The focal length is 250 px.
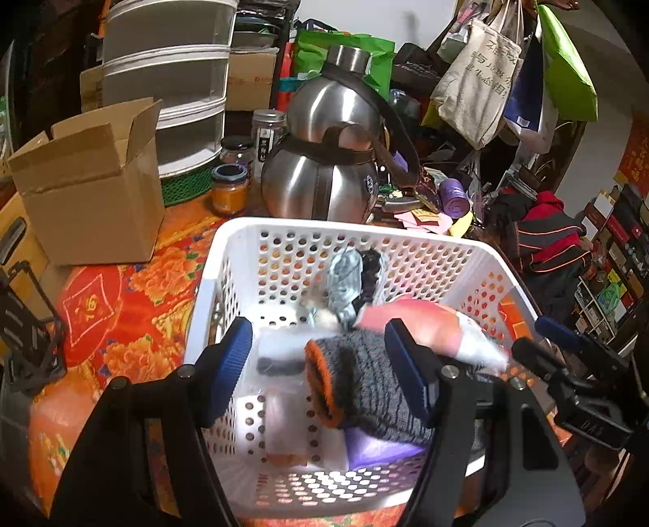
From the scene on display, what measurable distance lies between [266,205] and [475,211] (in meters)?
0.703

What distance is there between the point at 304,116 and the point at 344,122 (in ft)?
0.153

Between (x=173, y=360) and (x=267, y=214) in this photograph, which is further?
(x=267, y=214)

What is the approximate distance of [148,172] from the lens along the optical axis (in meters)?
0.257

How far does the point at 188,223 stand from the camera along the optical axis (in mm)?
357

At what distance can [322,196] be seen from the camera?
27.7 centimetres

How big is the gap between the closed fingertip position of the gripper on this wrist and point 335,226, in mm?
108

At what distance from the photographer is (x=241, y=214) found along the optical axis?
0.391 metres

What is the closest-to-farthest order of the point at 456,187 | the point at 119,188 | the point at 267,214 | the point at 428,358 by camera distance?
the point at 428,358 < the point at 119,188 < the point at 267,214 < the point at 456,187

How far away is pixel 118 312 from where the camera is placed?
0.228 metres

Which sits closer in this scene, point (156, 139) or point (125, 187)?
point (125, 187)

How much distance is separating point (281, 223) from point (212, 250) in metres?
0.063

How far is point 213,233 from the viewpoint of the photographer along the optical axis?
0.355m

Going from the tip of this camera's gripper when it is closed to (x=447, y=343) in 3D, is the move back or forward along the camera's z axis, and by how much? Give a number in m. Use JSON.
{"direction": "forward", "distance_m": 0.040}

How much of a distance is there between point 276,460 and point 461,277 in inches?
11.30

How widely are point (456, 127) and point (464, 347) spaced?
0.689m

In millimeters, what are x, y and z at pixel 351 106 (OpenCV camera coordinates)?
(36, -162, 230)

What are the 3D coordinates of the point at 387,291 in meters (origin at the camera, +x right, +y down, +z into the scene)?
(0.080, 0.038, 0.279)

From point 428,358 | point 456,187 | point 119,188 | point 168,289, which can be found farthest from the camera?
point 456,187

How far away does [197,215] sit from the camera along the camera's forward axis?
37.6 centimetres

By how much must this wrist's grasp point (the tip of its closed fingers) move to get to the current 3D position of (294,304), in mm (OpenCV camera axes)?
(-26, 16, 144)

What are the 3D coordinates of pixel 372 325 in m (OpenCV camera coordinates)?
(0.043, 0.052, 0.188)

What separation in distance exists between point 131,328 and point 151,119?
249 mm

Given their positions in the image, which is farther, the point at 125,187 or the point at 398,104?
the point at 398,104

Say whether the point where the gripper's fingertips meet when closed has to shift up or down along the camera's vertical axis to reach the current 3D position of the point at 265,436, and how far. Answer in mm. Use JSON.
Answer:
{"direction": "down", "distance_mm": 121}

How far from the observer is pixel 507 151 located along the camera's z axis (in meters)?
0.676

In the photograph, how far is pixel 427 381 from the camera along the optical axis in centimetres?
6.9
